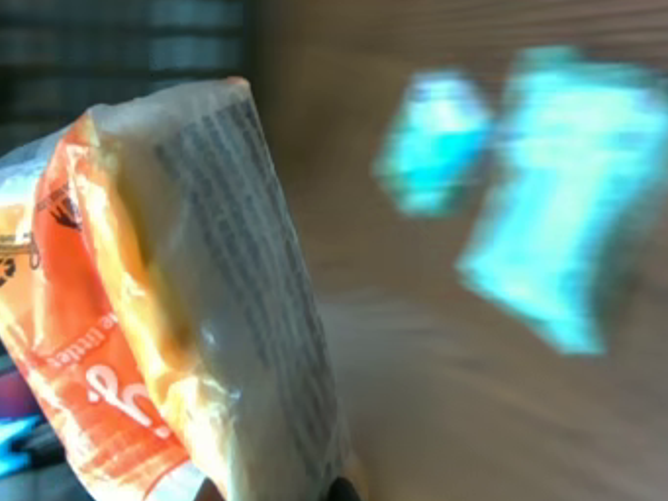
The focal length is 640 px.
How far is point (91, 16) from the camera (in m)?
0.504
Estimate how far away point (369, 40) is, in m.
0.450
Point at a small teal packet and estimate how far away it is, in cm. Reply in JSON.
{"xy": [600, 130], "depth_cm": 26.4}
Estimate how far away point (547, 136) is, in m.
0.287
